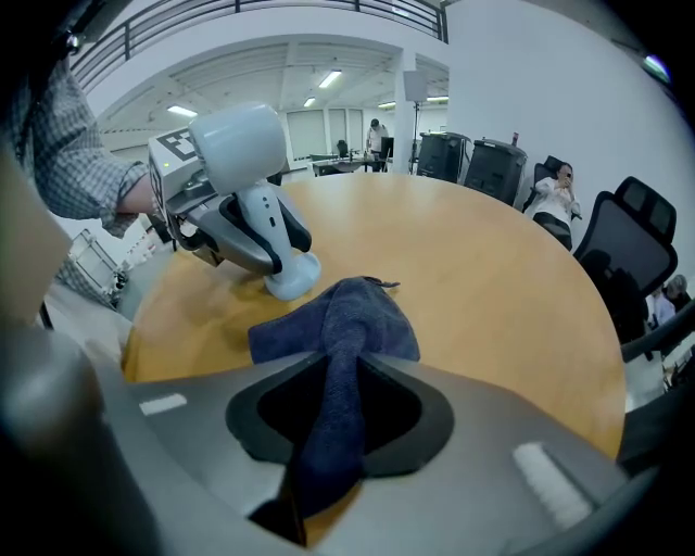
(1) Identify the one closer to the camera: pixel x=242, y=357 or pixel x=292, y=158.
Solution: That would be pixel x=242, y=357.
(2) If you measured from the camera, would pixel x=427, y=166 or pixel x=460, y=243 be closer?
Solution: It's pixel x=460, y=243.
(3) How far does the camera sit from pixel x=200, y=218 in cm?
Solution: Close to 11 cm.
(4) Which is the more distant of pixel x=357, y=163 and pixel x=431, y=180?
Solution: Pixel x=357, y=163.
